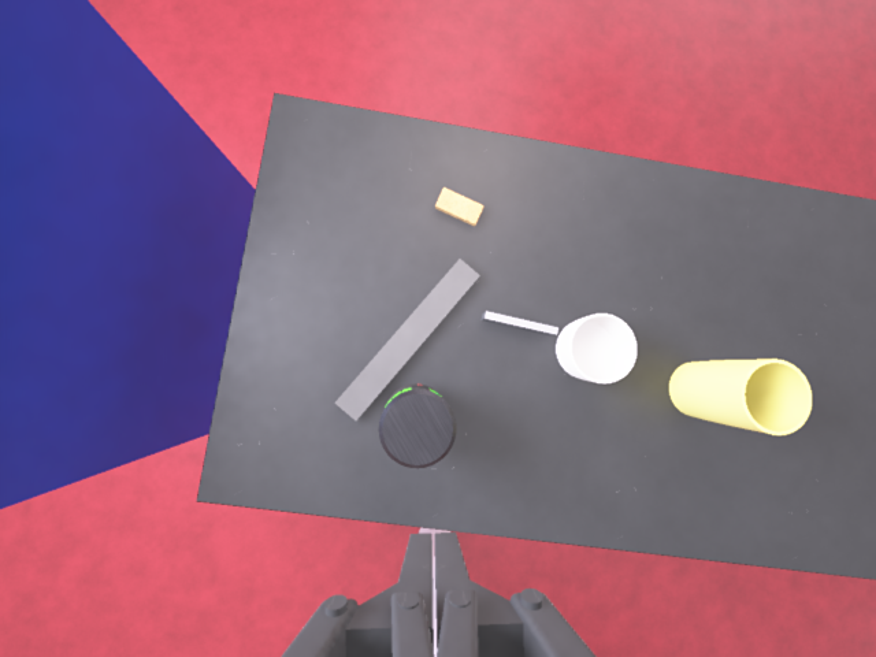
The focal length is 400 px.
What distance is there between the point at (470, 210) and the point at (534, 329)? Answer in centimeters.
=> approximately 16.9 centimetres
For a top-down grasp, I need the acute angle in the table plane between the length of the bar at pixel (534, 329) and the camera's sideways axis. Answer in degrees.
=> approximately 12 degrees
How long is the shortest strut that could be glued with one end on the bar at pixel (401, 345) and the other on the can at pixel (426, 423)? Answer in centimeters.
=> approximately 1.3 centimetres
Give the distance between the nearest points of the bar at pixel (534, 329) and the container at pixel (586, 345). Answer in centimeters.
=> approximately 0.9 centimetres
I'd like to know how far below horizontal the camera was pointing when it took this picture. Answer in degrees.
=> approximately 84 degrees
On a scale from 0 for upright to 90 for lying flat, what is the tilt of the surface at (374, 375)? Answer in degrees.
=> approximately 90 degrees
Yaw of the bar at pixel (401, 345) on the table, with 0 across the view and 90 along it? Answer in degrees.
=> approximately 50 degrees
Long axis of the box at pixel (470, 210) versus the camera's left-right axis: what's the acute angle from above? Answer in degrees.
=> approximately 24 degrees
